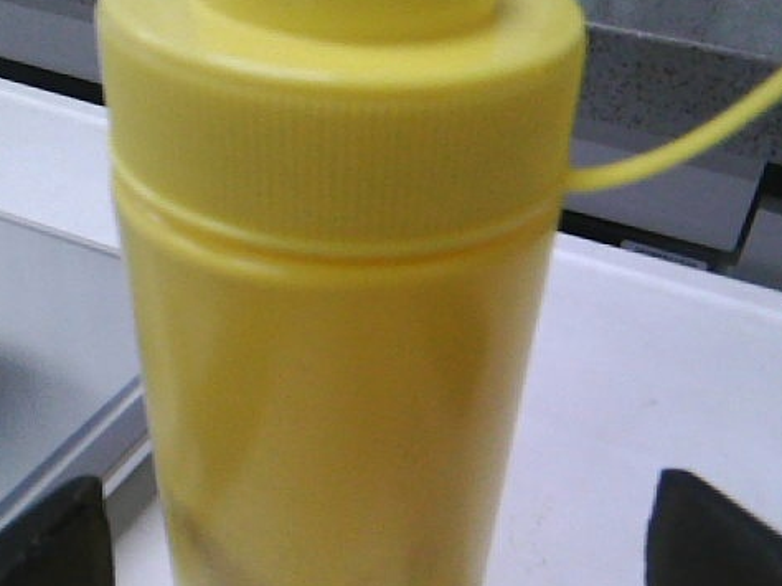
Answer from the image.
Q: According to the camera on the gripper, do we move up or down to point at the yellow squeeze bottle near [335, 365]?
A: Camera frame says up.
